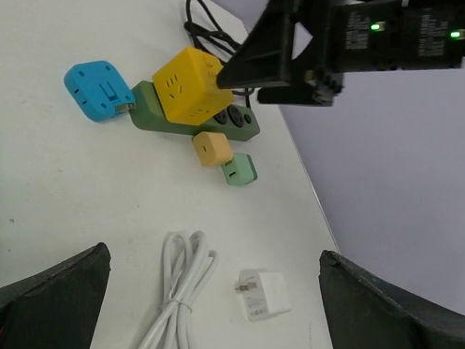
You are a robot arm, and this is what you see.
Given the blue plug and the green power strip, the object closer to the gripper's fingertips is the blue plug.
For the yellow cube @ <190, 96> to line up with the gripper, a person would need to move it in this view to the right.
